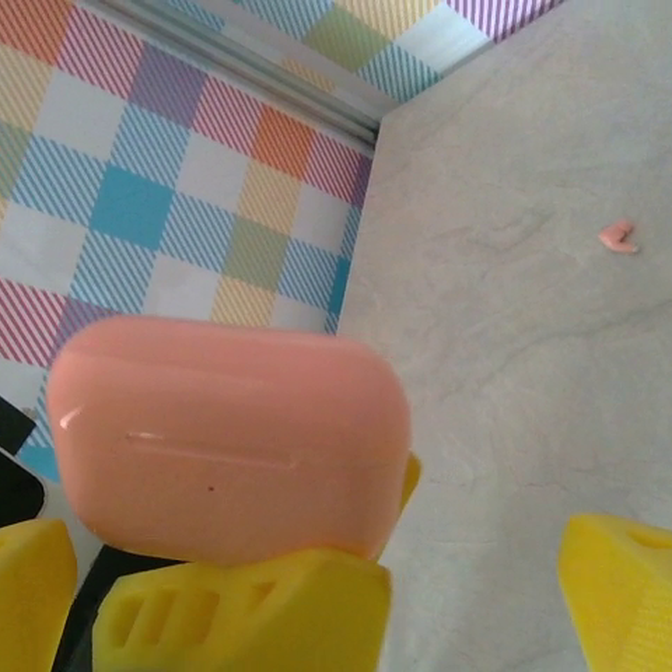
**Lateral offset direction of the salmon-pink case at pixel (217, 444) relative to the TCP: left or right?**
left

